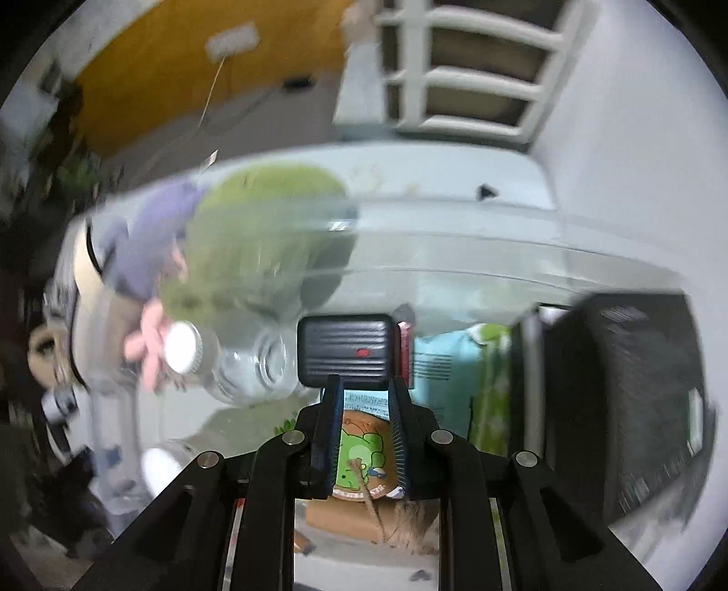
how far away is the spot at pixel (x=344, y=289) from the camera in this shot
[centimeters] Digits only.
29.4
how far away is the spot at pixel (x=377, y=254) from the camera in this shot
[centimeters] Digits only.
29.5
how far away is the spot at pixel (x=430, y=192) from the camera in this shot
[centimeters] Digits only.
30.2
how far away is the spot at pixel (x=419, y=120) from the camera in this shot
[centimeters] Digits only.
29.5
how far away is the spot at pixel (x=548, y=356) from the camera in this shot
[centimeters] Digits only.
11.0
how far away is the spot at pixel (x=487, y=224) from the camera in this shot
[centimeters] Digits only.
28.7
